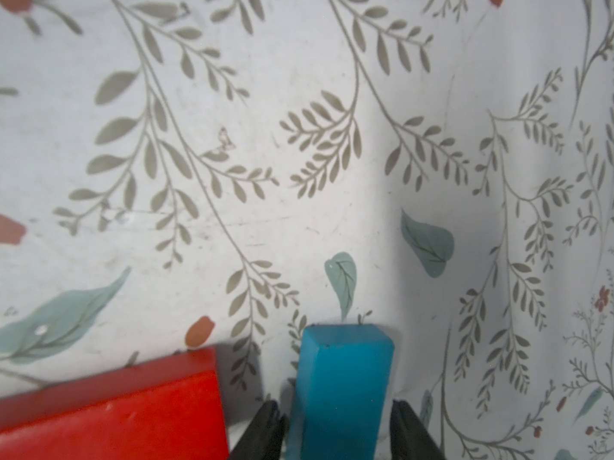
viewer distance to the teal block near <342, 392> ... 9 cm
lateral correction for the red block near <81, 439> ... left
the red block near <81, 439> z-depth ... 7 cm
